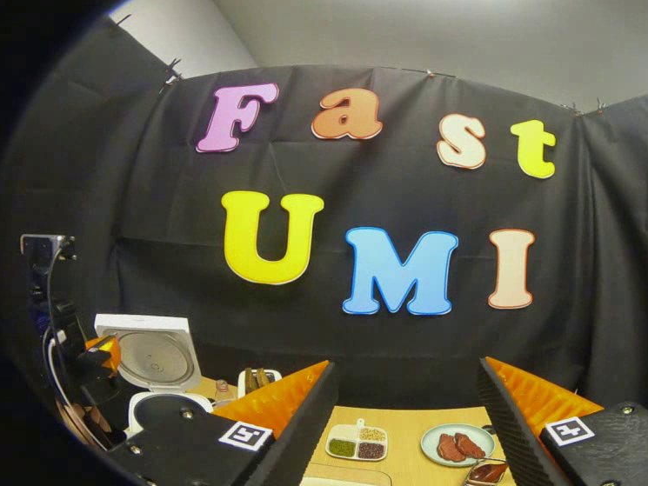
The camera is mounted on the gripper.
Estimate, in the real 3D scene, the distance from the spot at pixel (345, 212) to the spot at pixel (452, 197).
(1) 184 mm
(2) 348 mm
(2) 348 mm

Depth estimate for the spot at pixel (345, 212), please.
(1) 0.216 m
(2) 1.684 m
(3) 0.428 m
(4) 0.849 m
(4) 0.849 m

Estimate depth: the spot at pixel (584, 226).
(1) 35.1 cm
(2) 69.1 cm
(2) 69.1 cm

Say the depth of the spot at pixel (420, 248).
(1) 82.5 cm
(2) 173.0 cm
(1) 82.5 cm

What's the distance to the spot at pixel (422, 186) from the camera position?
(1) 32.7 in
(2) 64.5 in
(1) 32.7 in

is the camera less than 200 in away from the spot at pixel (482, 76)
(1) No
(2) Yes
(2) Yes

